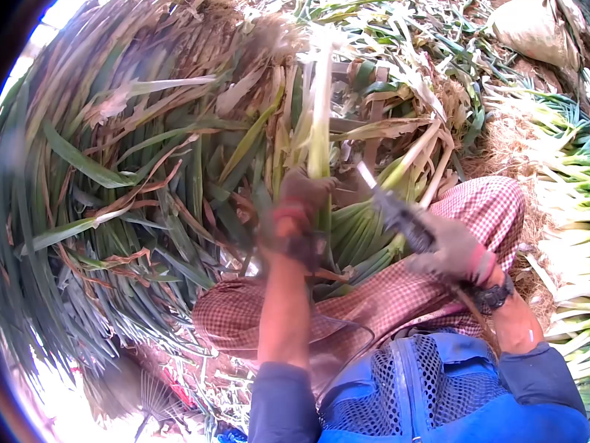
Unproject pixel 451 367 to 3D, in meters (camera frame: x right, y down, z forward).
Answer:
(0.184, 0.181, 0.183)

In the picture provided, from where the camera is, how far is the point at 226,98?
1.525 ft

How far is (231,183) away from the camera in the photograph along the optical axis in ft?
1.72

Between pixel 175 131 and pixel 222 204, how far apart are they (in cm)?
21.2

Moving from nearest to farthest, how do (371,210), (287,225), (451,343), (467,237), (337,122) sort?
1. (451,343)
2. (467,237)
3. (287,225)
4. (371,210)
5. (337,122)

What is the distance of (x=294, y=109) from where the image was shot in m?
0.52

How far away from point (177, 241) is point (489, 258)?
0.56 m

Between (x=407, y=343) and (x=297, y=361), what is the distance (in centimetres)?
15.2

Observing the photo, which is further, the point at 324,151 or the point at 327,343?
the point at 324,151

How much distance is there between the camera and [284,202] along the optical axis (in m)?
0.35

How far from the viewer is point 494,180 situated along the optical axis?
278mm

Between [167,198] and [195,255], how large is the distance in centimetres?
14.5

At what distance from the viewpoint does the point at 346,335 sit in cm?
35.7

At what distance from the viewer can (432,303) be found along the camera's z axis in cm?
30.8

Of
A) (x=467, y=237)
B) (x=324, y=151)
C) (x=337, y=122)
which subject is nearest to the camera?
(x=467, y=237)

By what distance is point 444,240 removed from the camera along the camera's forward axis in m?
0.26

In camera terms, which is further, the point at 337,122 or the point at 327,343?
the point at 337,122

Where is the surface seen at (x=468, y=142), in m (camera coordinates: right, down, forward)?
(0.596, -0.285, 0.588)

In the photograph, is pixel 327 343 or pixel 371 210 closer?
pixel 327 343

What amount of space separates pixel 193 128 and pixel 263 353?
450mm

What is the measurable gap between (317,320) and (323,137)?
34.2cm

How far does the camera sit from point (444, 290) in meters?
0.30

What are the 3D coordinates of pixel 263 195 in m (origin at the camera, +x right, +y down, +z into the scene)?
(-0.075, -0.060, 0.523)
